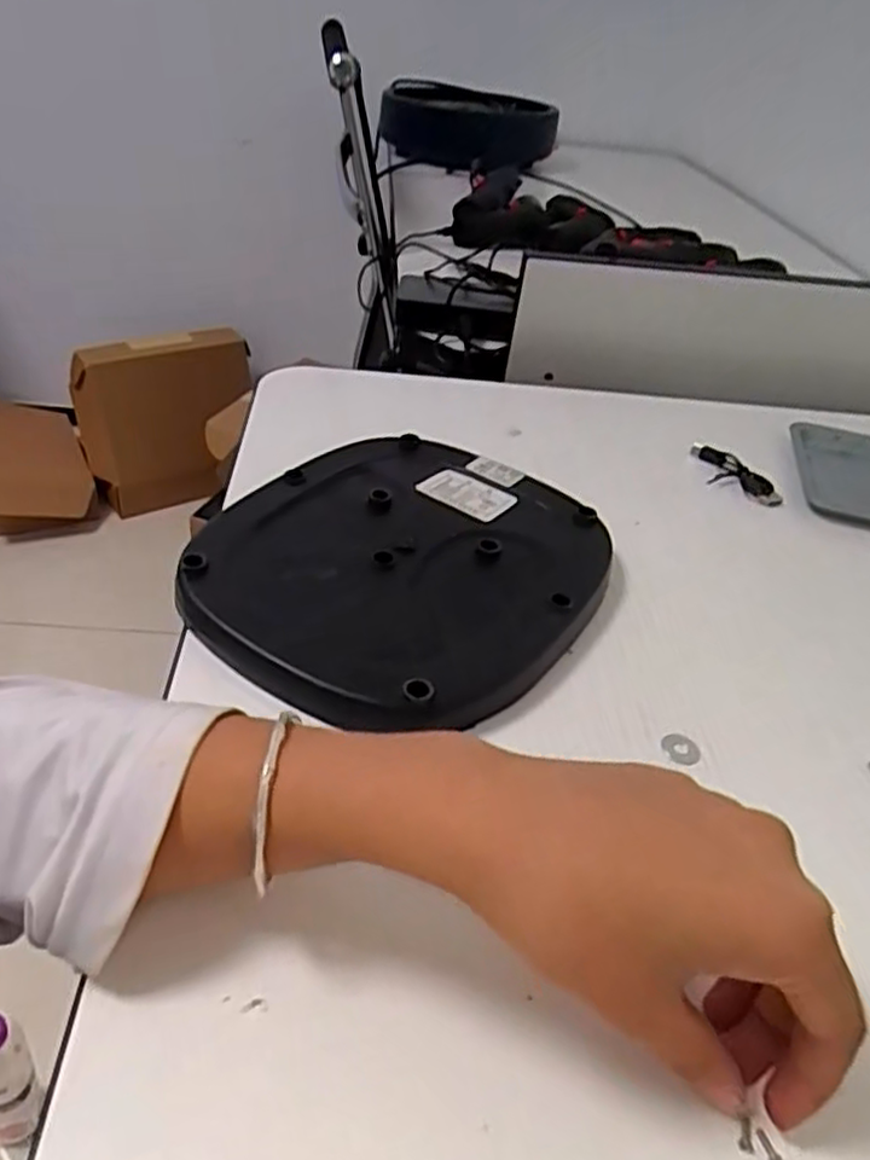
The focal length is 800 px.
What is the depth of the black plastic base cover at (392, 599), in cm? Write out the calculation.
Opposite edges: (173, 583), (606, 581)
Physical size ~ 22.2 cm
Size in pixels = sqrt((606 - 173)**2 + (583 - 581)**2) = 433 px
Depth = focal length * physical size / size in pixels = 800 * 22.2 / 433 = 41.0 cm
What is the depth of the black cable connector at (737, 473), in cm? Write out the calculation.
Opposite edges: (690, 455), (776, 489)
Physical size ~ 6.2 cm
Size in pixels = sqrt((776 - 690)**2 + (489 - 455)**2) = 92 px
Depth = focal length * physical size / size in pixels = 800 * 6.2 / 92 = 53.9 cm
